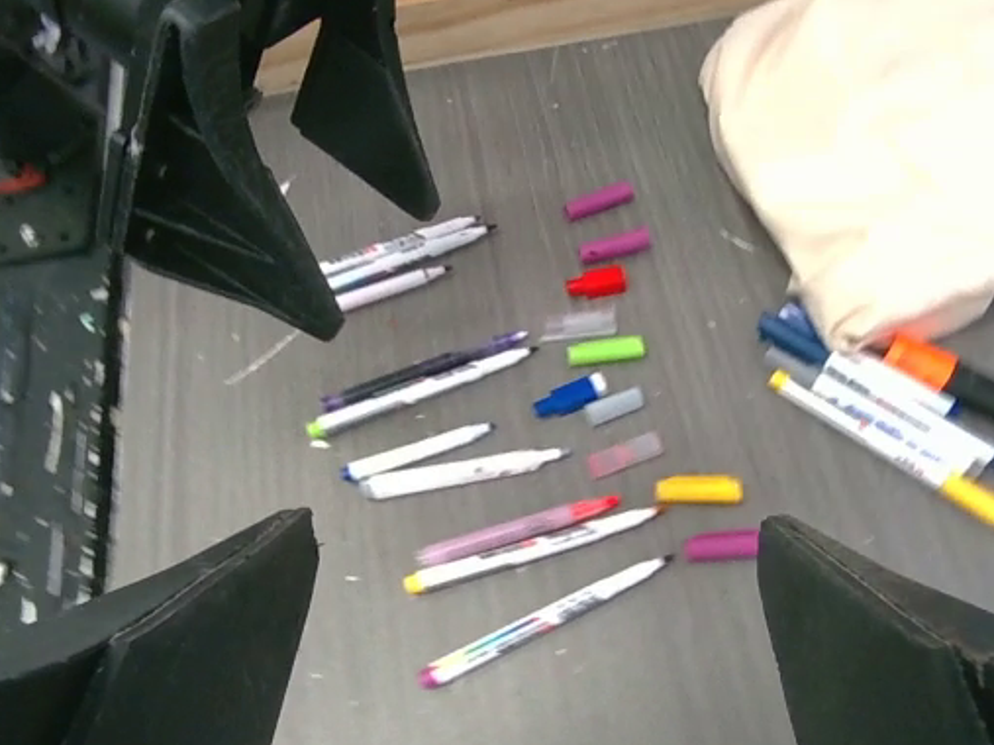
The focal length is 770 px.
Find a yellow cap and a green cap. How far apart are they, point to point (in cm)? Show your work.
Yellow cap: at (698, 489), depth ≈ 38.9 cm
Green cap: at (604, 351), depth ≈ 42.5 cm
Difference across the image ≈ 8.6 cm
Depth difference = 42.5 - 38.9 = 3.6 cm
Total distance = √(difference across the image² + depth difference²) = √(8.6² + 3.6²) = 9.3 cm
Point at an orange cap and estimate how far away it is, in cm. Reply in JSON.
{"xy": [922, 361], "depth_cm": 40.0}
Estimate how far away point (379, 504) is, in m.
0.409
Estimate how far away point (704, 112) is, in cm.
50.4
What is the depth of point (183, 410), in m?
0.440
